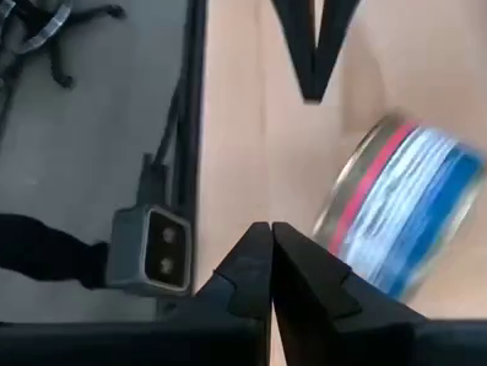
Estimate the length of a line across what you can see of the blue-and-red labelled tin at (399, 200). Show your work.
Physical size: about 4.6 cm
Opposite edges: (346, 164), (452, 235)
Size in pixels = sqrt((452 - 346)^2 + (235 - 164)^2) = 128 px
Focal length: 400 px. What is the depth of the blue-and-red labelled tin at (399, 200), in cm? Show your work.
Depth = focal length * physical size / size in pixels = 400 * 4.6 / 128 = 14.4 cm
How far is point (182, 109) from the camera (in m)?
0.316
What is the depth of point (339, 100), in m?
0.266
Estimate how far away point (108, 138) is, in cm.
155.1
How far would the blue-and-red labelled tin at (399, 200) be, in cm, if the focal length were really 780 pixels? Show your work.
Depth = focal length * physical size / size in pixels = 780 * 4.6 / 128 = 28.0 cm
